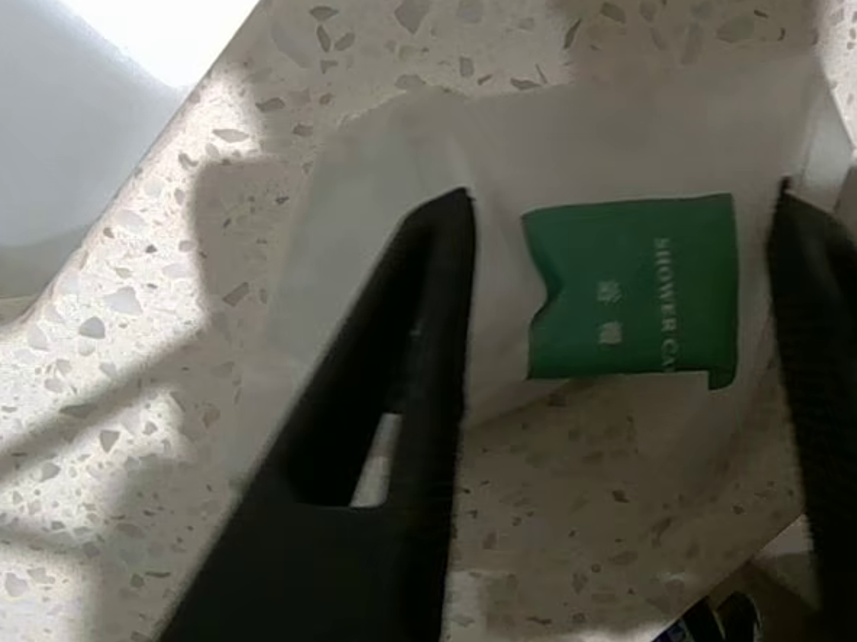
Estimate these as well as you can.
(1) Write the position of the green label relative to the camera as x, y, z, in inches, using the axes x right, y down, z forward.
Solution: (0.5, 0.1, 5.0)
